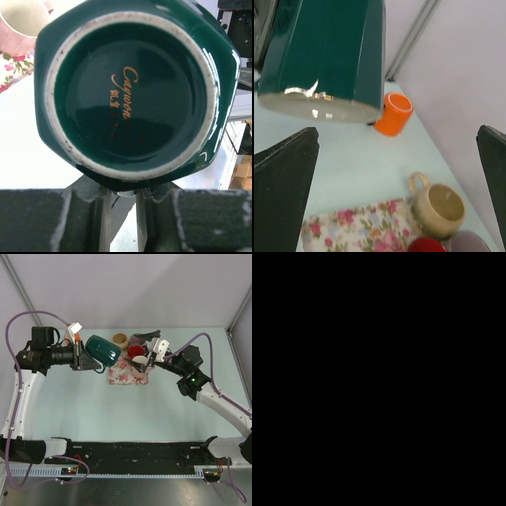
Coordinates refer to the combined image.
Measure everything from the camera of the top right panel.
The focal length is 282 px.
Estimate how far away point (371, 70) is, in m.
0.18
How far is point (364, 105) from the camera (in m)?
0.17
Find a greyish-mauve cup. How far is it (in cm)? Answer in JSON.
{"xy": [471, 251], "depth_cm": 49.5}
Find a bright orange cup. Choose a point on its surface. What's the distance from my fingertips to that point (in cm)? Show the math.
Where the fingertips would meet: pixel (397, 132), depth: about 14.9 cm
Bright orange cup: pixel (394, 115), depth: about 69.0 cm
Forward = object depth - fingertip depth = 69.0 - 14.9 = 54.1 cm
Right of the fingertips: about -1.1 cm
Down from the fingertips: about 1.9 cm
Straight-line distance = sqrt(forward^2 + right^2 + down^2) = sqrt(54.1^2 + (-1.1)^2 + 1.9^2) = 54.1 cm
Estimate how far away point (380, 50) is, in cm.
18.9
